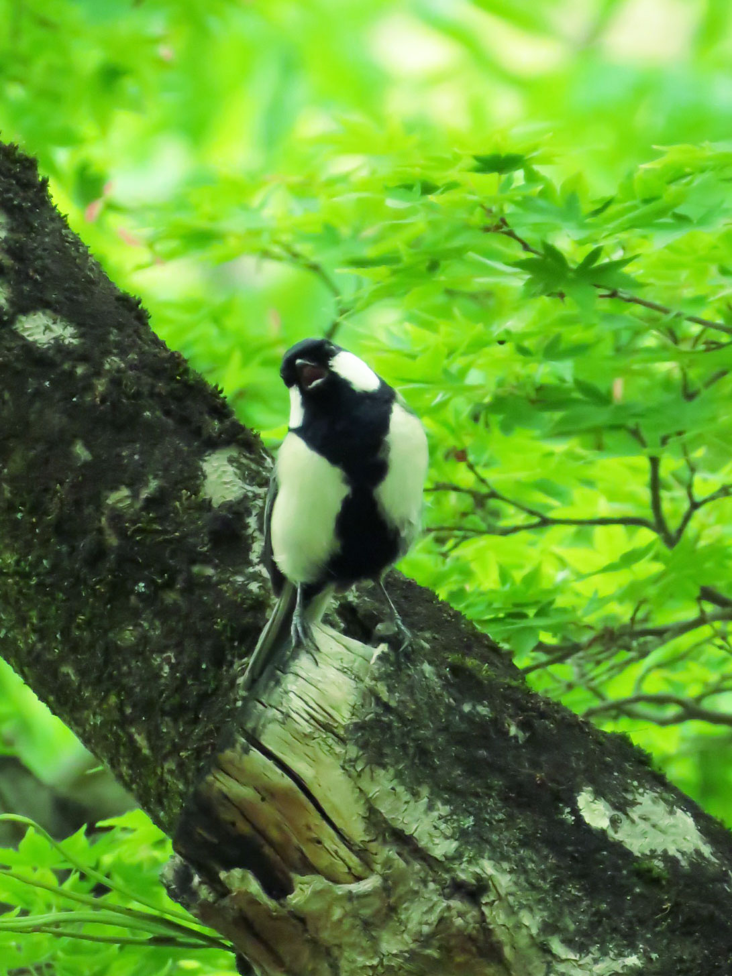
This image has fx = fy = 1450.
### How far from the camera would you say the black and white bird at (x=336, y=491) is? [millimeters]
approx. 467 mm

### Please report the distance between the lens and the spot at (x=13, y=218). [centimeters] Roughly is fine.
approx. 51 cm

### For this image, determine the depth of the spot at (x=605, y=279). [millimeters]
approx. 477 mm

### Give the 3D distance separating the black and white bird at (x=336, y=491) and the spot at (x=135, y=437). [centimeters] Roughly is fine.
approx. 7 cm

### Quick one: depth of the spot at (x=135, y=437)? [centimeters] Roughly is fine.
approx. 47 cm

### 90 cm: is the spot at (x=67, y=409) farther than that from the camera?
no

